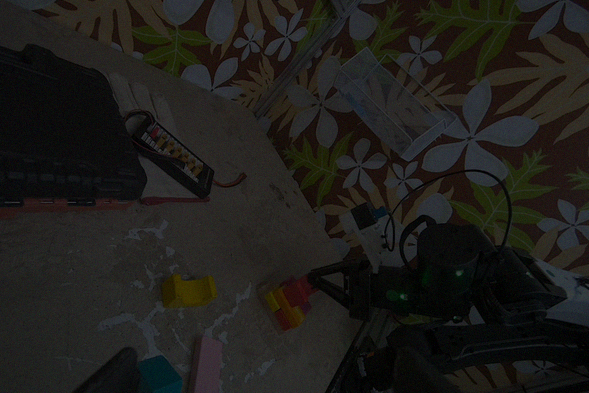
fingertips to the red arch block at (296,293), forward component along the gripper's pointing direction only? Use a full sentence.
Depth-wise, along the approach, the red arch block at (296,293) lies in front of the fingers by 24.4 cm.

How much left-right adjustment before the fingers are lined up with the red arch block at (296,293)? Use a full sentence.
The arm's lateral step to align the jaws with the red arch block at (296,293) is 5.0 cm right.

